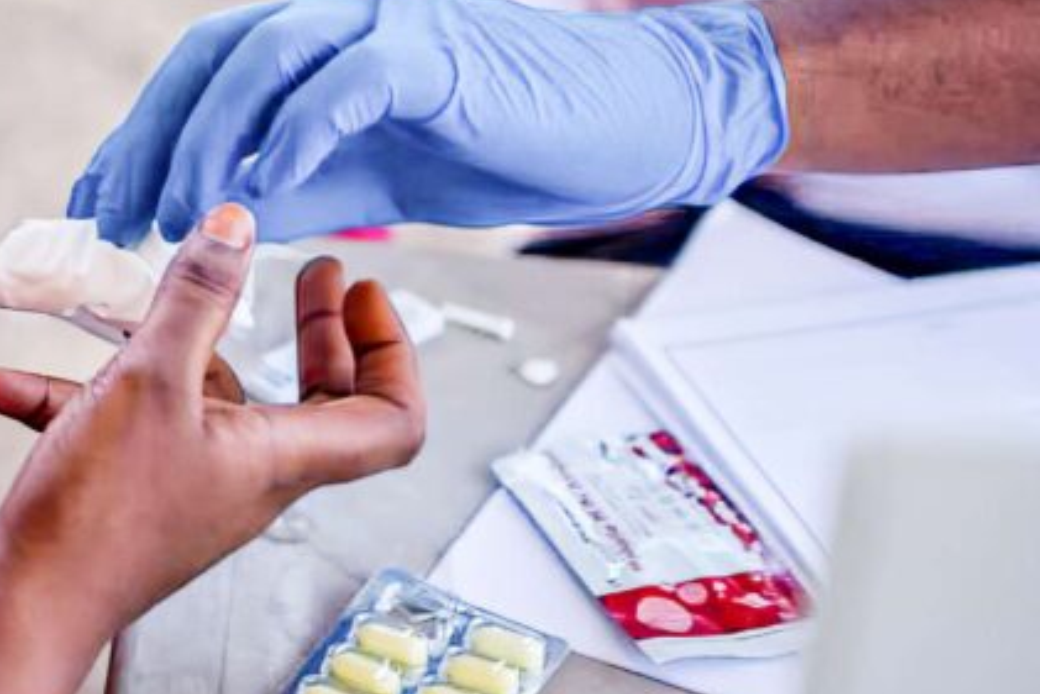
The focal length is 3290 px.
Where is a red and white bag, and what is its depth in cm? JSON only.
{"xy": [660, 547], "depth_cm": 95.0}
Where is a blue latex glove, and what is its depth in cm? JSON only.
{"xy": [440, 114], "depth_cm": 96.5}
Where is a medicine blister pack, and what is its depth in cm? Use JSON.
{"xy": [406, 690], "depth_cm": 90.4}
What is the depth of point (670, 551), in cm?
94.8
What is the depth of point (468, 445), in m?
1.006
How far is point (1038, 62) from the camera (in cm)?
101.4
